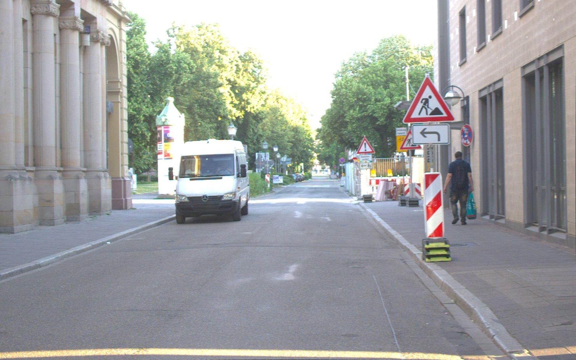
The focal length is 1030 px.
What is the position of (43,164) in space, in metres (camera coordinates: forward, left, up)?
(27.20, 6.43, 0.30)

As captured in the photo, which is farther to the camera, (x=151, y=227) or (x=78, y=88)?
(x=78, y=88)

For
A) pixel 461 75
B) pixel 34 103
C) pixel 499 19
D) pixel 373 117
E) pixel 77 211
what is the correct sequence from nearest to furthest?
pixel 499 19 → pixel 34 103 → pixel 77 211 → pixel 461 75 → pixel 373 117

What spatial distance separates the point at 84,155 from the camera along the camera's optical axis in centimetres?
3011

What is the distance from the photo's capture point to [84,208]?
1178 inches

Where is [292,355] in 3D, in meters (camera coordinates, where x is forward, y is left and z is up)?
(8.50, -0.05, -1.47)

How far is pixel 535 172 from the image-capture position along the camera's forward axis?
20975mm

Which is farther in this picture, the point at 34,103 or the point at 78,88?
the point at 78,88

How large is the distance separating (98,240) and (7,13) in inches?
228

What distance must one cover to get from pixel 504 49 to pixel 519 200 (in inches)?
155

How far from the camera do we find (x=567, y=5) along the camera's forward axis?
17.7 metres

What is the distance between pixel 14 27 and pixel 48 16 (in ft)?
11.7

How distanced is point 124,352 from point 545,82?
12947 mm

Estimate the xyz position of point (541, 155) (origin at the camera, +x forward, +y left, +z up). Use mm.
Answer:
(20930, -5208, 419)

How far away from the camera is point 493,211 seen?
27.0 metres

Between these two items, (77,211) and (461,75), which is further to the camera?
(461,75)

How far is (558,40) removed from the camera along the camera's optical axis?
60.2ft

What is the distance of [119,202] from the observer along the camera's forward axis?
112 ft

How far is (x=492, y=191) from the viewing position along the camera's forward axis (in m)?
26.9

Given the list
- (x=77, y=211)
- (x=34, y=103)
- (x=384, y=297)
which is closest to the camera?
(x=384, y=297)

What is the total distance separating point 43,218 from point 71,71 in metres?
5.46

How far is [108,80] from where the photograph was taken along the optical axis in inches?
1298

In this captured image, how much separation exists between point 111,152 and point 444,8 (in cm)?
1323
